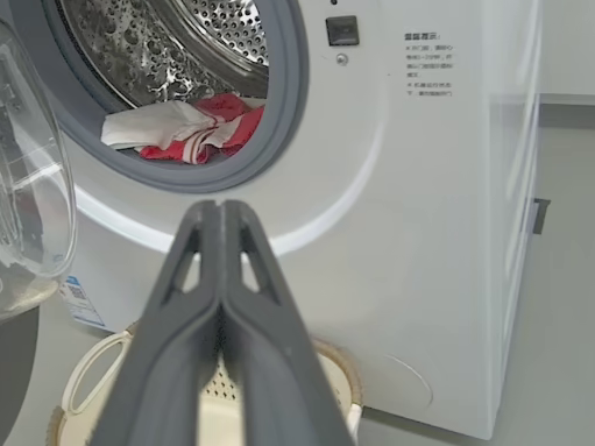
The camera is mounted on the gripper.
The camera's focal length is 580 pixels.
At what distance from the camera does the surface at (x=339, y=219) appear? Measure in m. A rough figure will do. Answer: Roughly 0.49 m from the viewpoint.
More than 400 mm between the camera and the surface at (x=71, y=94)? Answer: Yes
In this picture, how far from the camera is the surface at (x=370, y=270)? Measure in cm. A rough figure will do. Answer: Maybe 52 cm.
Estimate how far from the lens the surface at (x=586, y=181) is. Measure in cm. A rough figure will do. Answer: Roughly 94 cm.
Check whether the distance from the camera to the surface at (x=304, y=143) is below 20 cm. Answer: No
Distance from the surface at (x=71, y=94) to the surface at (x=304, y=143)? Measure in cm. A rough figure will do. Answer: Close to 26 cm.
